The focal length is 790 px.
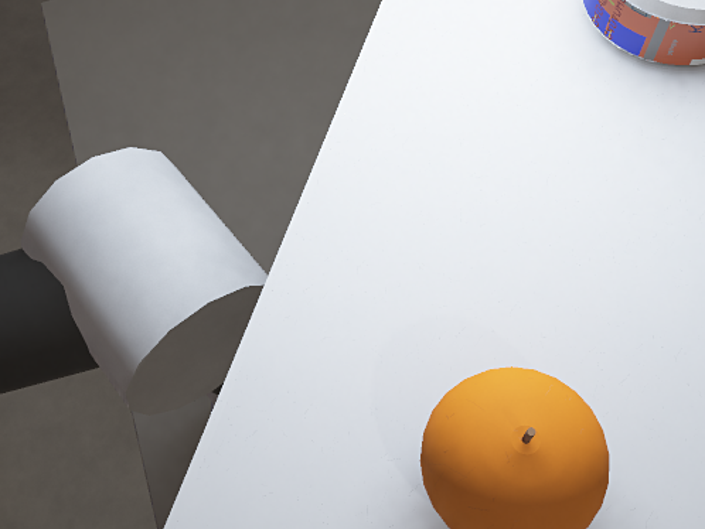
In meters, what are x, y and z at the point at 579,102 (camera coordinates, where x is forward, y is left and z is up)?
(0.356, -0.102, 0.073)

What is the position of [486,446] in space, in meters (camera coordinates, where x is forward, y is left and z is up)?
(0.236, -0.040, -0.055)

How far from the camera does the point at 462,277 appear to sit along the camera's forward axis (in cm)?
32.1

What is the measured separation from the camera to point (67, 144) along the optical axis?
1.852 metres

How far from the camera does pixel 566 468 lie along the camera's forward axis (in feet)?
0.766

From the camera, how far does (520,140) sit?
0.349 meters

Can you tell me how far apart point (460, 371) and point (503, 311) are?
0.031 m

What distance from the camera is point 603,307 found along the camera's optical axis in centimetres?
31.3

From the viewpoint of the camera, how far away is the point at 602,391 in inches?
11.74

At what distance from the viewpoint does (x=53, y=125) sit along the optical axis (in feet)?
6.167

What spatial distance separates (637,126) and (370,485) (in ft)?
0.643

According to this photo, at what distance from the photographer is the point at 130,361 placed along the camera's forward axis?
0.406m

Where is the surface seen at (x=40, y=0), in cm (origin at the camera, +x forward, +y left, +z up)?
(205.7, 81.5, 68.9)

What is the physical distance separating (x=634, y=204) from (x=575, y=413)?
0.410 feet

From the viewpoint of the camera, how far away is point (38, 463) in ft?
4.999
